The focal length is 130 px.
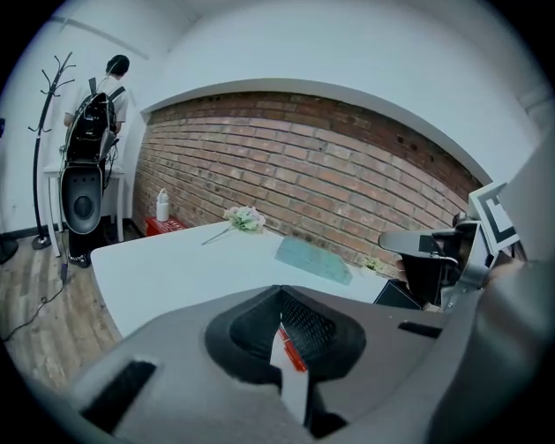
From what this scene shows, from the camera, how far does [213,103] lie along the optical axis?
2.199 ft

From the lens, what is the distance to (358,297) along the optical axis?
1.073 feet

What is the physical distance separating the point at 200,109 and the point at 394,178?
1.264 m

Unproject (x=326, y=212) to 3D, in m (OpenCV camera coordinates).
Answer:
(0.217, -0.043, 0.562)

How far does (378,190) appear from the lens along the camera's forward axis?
484 millimetres

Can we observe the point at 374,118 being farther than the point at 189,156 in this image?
No

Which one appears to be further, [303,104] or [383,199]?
[303,104]

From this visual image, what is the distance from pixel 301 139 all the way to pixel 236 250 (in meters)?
0.550

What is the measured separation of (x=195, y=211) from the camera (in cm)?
79.2

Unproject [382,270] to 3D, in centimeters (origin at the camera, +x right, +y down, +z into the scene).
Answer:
(49.3, 23.0, 50.9)

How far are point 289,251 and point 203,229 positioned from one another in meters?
0.302

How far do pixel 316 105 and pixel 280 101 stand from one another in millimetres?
193

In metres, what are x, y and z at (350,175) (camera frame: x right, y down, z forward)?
(0.316, -0.202, 0.512)

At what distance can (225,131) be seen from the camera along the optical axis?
0.665 meters

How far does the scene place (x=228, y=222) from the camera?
0.562 metres

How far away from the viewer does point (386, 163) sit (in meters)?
0.457

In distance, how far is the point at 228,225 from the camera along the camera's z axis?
1.734 ft

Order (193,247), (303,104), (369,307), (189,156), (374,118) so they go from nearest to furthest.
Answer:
(369,307)
(193,247)
(374,118)
(303,104)
(189,156)

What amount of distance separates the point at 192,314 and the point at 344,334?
7.2 cm

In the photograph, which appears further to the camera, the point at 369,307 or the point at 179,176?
the point at 179,176

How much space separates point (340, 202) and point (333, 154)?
0.717ft

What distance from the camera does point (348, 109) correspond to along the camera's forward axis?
18.42 inches

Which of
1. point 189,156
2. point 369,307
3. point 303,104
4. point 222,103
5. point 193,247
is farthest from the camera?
point 189,156
